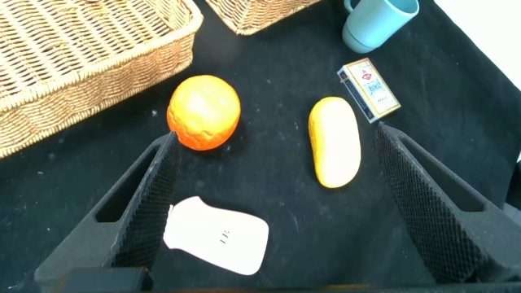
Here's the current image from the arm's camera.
If the orange located at x=203, y=112 were put where the light blue cup is and the light blue cup where the orange located at x=203, y=112 is, would the light blue cup be moving away from the camera?
Answer:
No.
Which side of the light blue cup is the inner side, facing the orange located at x=203, y=112, in the image, left or right?
Answer:
Left.
If one arm comes in from the left edge of the photo and another from the right, which arm is nearer to the light blue cup, left or right?
Answer:
Right.
A robot must reject the incorrect claim about distance to the camera. Which does it reject: the light blue cup is nearer or the orange located at x=203, y=112 is nearer?
Answer:
The light blue cup is nearer.
If a level laser beam moves downward across the image from its top, which of the light blue cup or the orange located at x=203, y=112 does it cross first?
Answer:
The light blue cup.
